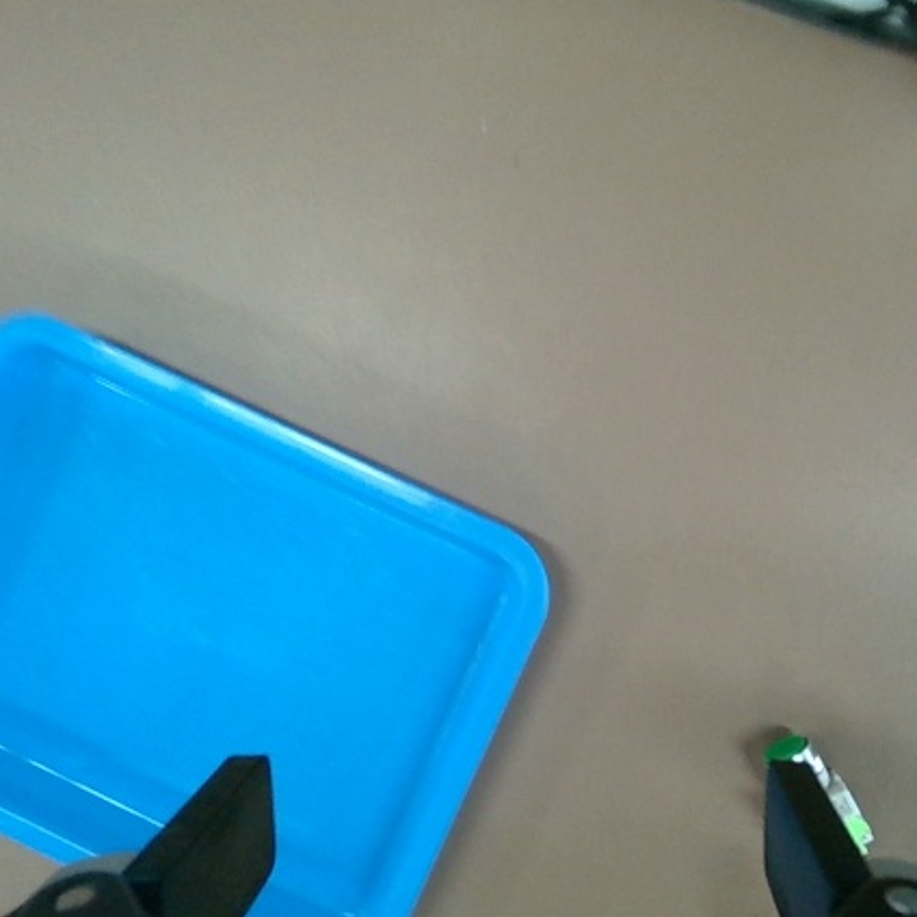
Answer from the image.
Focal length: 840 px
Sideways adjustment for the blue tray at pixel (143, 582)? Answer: Left: 9.0 in.
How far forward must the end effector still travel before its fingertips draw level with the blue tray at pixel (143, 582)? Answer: Around 11.8 in.
